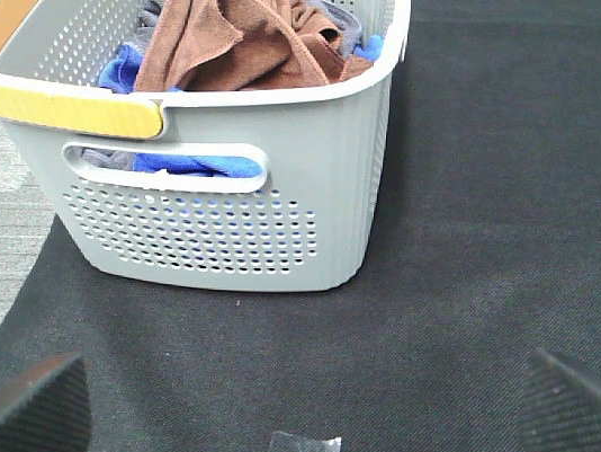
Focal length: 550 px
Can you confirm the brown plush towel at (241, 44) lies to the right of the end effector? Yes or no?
No.

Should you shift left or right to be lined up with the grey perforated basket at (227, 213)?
Left.

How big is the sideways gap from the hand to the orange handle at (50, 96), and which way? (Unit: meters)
Left 0.130 m.

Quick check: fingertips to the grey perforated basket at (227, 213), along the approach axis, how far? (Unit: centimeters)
23.7 cm.

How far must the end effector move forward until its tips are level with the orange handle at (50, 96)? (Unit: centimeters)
20.1 cm.

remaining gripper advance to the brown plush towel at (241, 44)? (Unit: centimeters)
38.1 cm.

